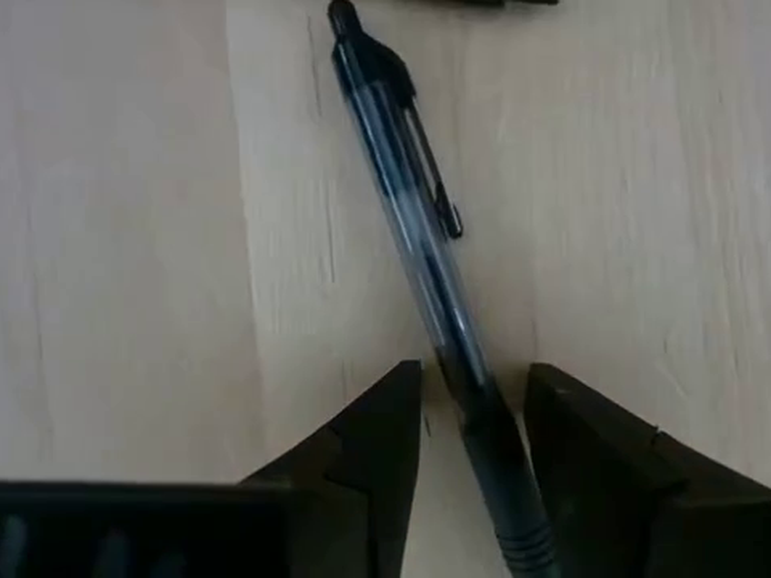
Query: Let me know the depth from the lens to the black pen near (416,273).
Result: About 9.3 cm
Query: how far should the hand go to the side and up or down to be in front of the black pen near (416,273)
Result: Left 1.1 cm, up 2.7 cm
